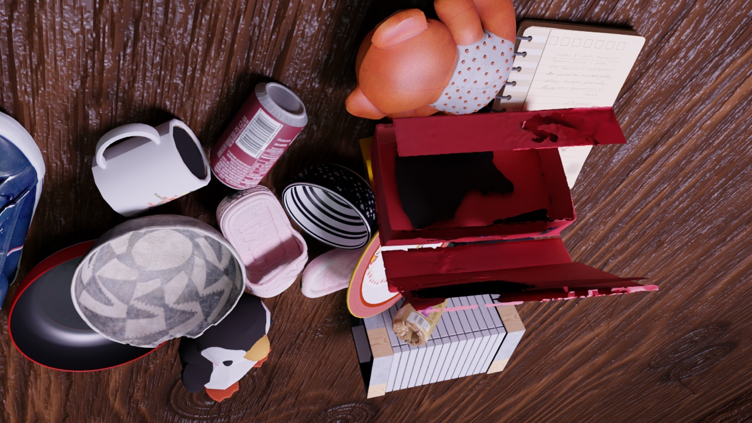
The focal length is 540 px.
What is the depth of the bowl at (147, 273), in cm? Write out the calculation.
Edge pixels: (71, 281), (245, 281)
Actual size across the line of sight ≈ 19.9 cm
Size in pixels = 245 − 71 = 174 px
Depth = focal length × actual size ÷ size in pixels = 540 × 19.9 ÷ 174 = 61.8 cm
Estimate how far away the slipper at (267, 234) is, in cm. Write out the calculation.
Edge pixels: (240, 191), (286, 289)
Actual size across the line of sight ≈ 14.1 cm
Size in pixels = √((286 − 240)² + (289 − 191)²) = 108 px
Depth = focal length × actual size ÷ size in pixels = 540 × 14.1 ÷ 108 = 70.5 cm
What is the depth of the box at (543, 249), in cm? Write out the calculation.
Edge pixels: (386, 283), (655, 285)
Actual size across the line of sight ≈ 27.2 cm
Size in pixels = √((655 − 386)² + (285 − 283)²) = 269 px
Depth = focal length × actual size ÷ size in pixels = 540 × 27.2 ÷ 269 = 54.6 cm
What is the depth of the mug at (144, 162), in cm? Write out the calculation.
Edge pixels: (95, 184), (199, 142)
Actual size across the line of sight ≈ 11.5 cm
Size in pixels = √((199 − 95)² + (184 − 142)²) = 112 px
Depth = focal length × actual size ÷ size in pixels = 540 × 11.5 ÷ 112 = 55.4 cm
